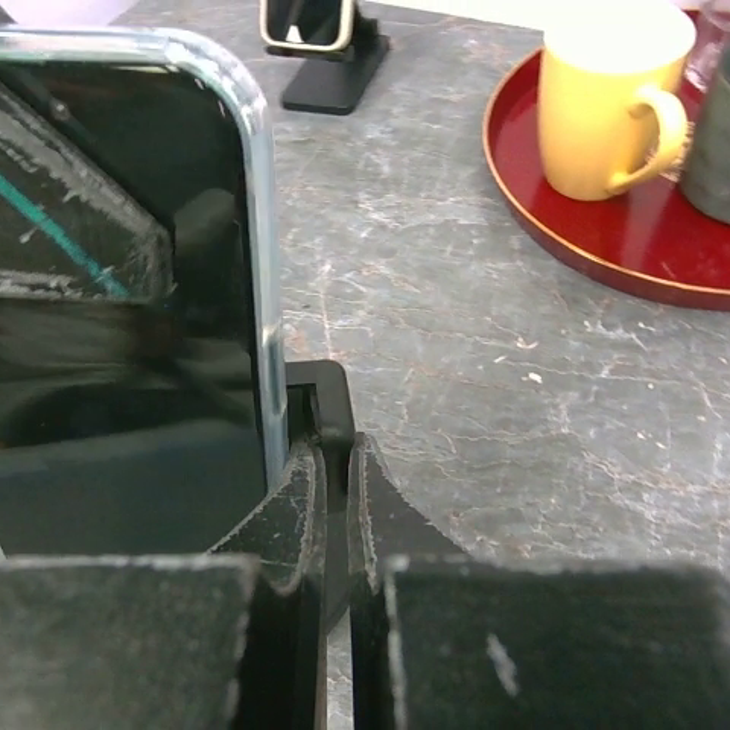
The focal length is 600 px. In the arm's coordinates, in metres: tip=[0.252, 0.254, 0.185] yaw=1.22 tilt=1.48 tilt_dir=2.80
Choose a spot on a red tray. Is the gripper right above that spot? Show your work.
Red tray: pixel (645, 244)
Going straight down, the gripper lands at: (342, 449)
Gap right in the image: about 0.174 m
Gap up in the image: about 0.216 m
Image right, in the arm's axes = (cos(yaw), sin(yaw)) = (cos(1.22), sin(1.22)) = (0.344, 0.939)
Image up, in the arm's axes = (-sin(yaw), cos(yaw)) = (-0.939, 0.344)
Move = gap right * image right + gap up * image up = 0.174 * (0.344, 0.939) + 0.216 * (-0.939, 0.344) = (-0.143, 0.238) m
Target = tip + move = (0.252, 0.254) + (-0.143, 0.238) = (0.109, 0.492) m
Length of the move = sqrt((-0.143)^2 + 0.238^2) = 0.278 m
Lined up (within 0.02 m)? 0.278 >= 0.02, so no
